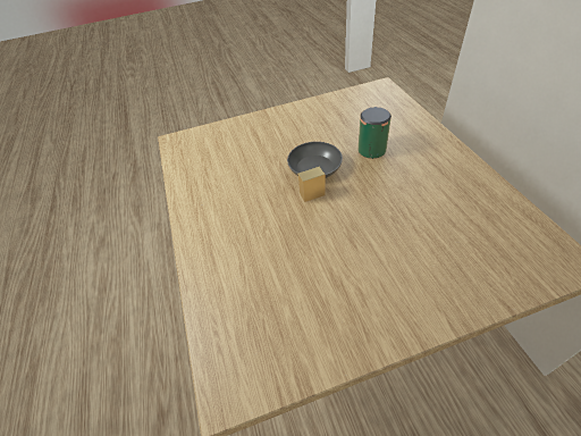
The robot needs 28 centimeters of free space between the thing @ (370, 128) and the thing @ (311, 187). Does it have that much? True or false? false
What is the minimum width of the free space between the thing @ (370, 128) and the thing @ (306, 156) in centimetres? ~6 centimeters
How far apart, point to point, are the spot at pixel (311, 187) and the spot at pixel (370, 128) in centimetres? ~21 centimeters
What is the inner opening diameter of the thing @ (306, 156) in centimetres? ~13 centimeters
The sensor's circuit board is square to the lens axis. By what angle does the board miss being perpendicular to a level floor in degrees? ~48 deg
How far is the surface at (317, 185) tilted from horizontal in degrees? ~90 deg
